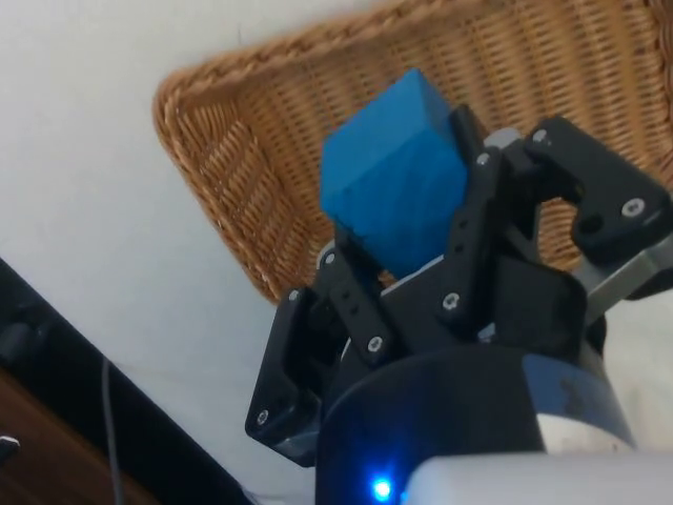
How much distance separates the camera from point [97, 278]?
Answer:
Around 55.2 cm.
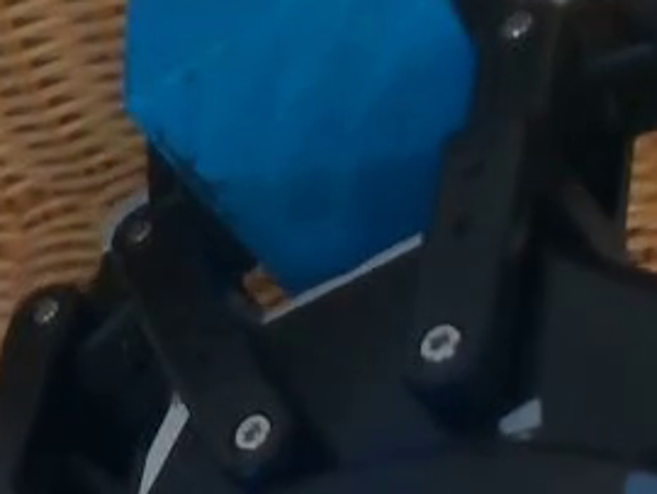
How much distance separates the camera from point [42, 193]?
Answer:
Around 35.8 cm.
